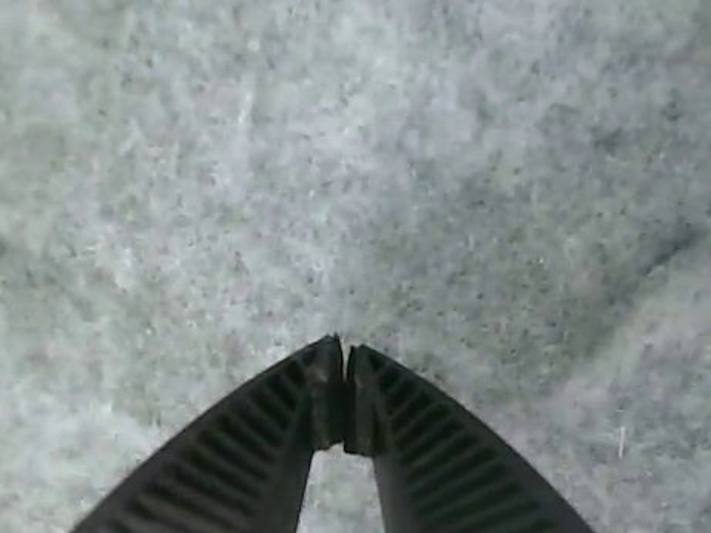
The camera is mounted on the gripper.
(1) Where along the depth axis is the spot at (639,496), counting from the camera in cm? Return JSON.
Solution: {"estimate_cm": 13.7}
(2) Where along the depth axis is the spot at (580,6), counting from the camera in cm? Return JSON.
Solution: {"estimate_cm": 11.3}
(3) Where along the depth axis is the spot at (301,191), counting from the camera in cm? Return JSON.
Solution: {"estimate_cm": 12.4}
(4) Where along the depth axis is the spot at (529,506), counting from the camera in cm? Return JSON.
Solution: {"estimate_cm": 8.7}
